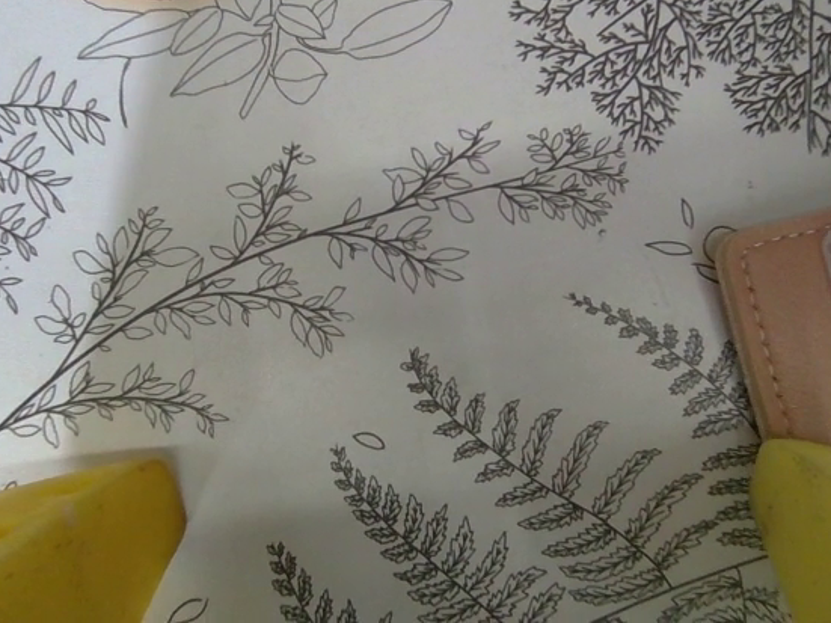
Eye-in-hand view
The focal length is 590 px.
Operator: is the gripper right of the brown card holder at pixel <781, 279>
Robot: nope
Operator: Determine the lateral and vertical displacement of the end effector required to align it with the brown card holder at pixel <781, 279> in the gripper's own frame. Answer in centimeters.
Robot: right: 5.2 cm / up: 2.8 cm
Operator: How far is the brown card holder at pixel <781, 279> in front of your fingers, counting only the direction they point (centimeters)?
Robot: 1.5 cm
